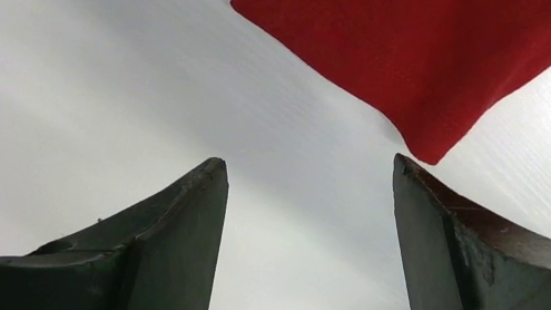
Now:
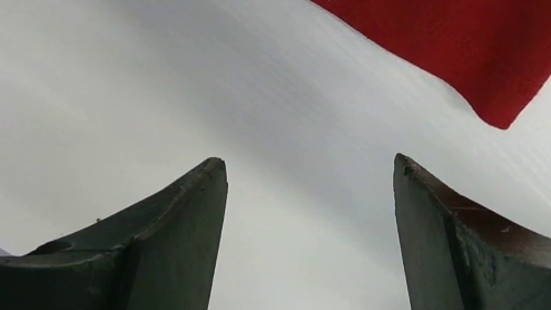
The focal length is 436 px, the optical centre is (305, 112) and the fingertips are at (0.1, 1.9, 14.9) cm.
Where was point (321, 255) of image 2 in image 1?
[293, 265]
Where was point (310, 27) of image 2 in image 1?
[255, 48]
